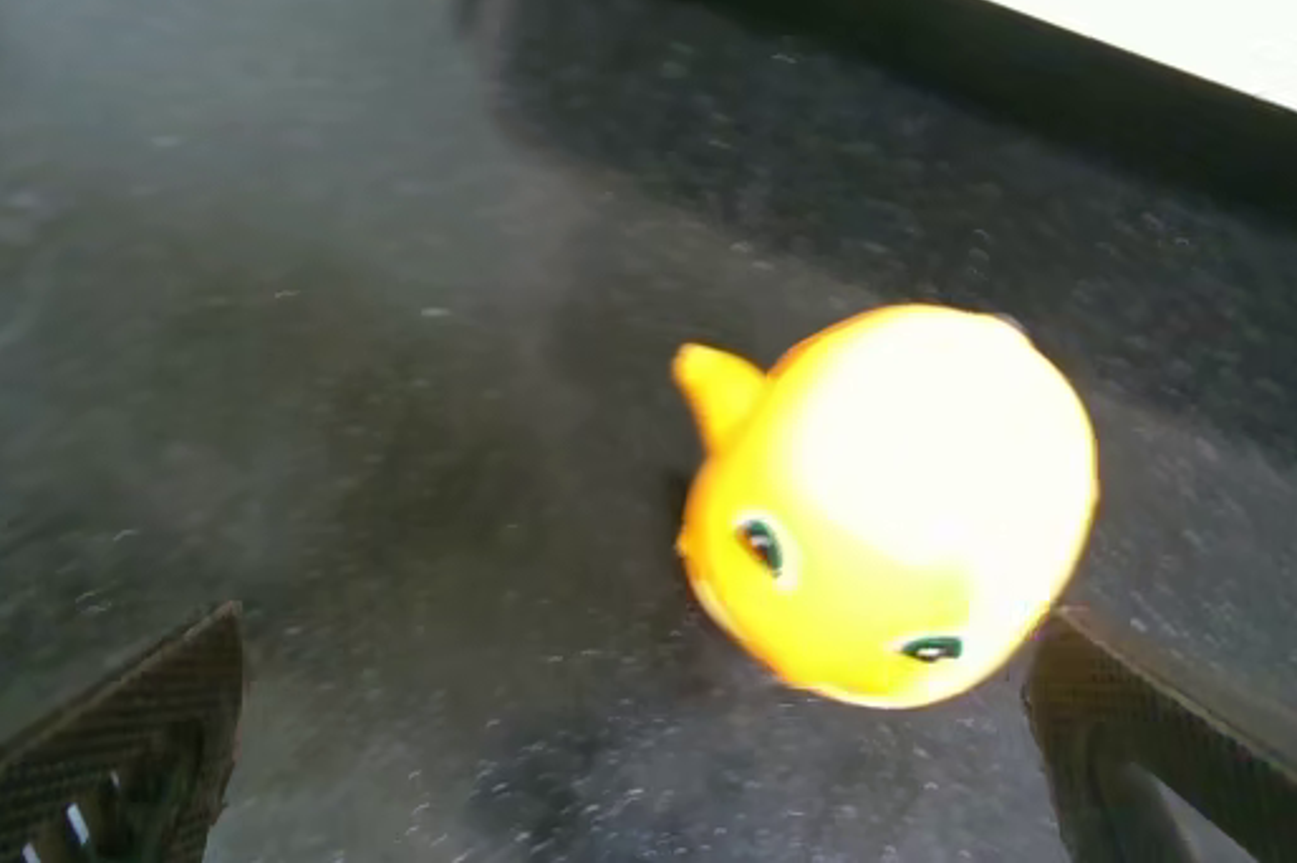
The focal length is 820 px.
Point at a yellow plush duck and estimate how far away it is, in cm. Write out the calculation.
Position in the image: (889, 510)
Endpoints: (882, 309), (894, 708)
Apparent span = √((894 − 882)² + (708 − 309)²) = 399 px
Physical span ≈ 6.5 cm
Distance = focal length × physical span ÷ apparent span = 820 × 6.5 ÷ 399 = 13.4 cm
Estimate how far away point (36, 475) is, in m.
0.270
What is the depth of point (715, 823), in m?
0.225
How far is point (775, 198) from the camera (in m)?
0.302
